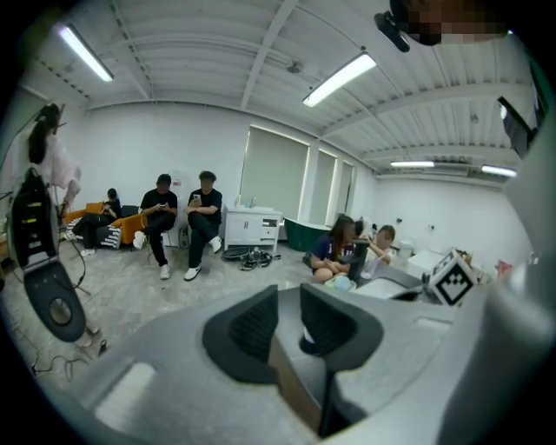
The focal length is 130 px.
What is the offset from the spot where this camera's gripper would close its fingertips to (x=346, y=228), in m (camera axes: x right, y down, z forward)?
(0.600, 0.037, 1.108)

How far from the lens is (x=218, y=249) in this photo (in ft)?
4.29

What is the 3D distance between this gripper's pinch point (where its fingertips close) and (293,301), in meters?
0.30

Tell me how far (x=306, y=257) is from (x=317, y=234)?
0.62 metres

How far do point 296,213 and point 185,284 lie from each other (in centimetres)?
260.0

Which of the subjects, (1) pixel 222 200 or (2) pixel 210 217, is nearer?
(2) pixel 210 217

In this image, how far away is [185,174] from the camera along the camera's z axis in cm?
192.0

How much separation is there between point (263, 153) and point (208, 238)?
198.5 centimetres

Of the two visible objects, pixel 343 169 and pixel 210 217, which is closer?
pixel 210 217

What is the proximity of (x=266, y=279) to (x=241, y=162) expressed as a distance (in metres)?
2.10

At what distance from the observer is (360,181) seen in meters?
3.74

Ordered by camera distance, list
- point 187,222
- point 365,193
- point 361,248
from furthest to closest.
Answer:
point 365,193, point 187,222, point 361,248

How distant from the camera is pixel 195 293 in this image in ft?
3.48

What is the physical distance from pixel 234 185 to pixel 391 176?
4664mm

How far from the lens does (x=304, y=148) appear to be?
9.488 ft

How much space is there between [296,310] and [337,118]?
118.60 inches

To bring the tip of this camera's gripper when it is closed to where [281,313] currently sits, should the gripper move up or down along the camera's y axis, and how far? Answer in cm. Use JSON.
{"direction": "down", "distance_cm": 19.0}

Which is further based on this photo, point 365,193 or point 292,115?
point 365,193

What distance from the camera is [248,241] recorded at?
7.121ft

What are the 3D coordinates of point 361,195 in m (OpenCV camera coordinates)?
(2.525, -0.774, 3.889)

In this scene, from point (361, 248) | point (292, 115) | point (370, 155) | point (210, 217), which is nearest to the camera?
point (361, 248)

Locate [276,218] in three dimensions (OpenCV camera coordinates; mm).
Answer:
(-131, -6, 2329)

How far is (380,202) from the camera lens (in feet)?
13.50

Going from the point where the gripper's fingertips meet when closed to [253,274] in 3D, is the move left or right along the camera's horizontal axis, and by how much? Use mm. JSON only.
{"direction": "left", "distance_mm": 408}

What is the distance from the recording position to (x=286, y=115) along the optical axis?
2221mm

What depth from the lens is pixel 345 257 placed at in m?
0.46

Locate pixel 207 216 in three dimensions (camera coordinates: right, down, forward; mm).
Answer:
(-1025, -27, 1607)
